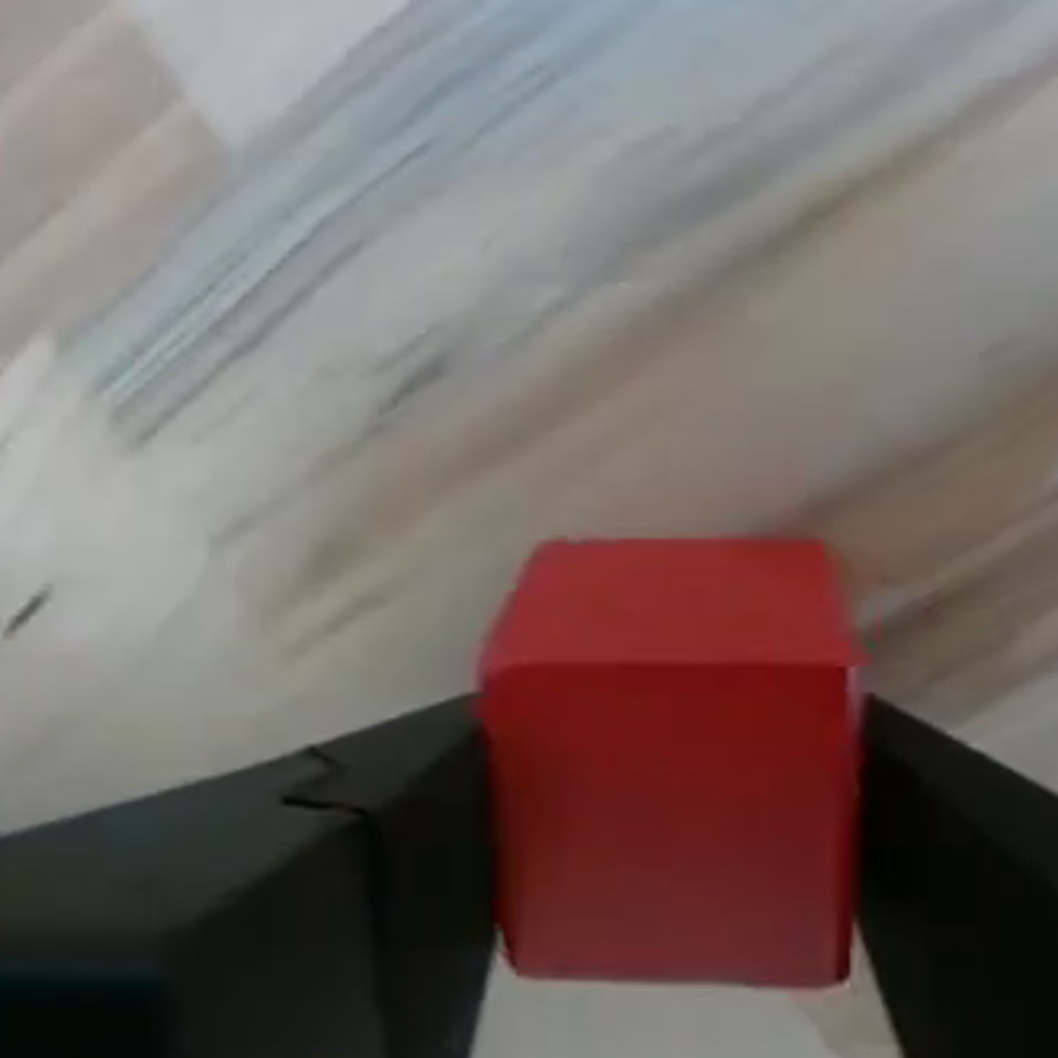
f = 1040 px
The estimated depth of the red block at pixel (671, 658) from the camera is 8.1 cm.
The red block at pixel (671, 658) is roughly 2.9 cm across.
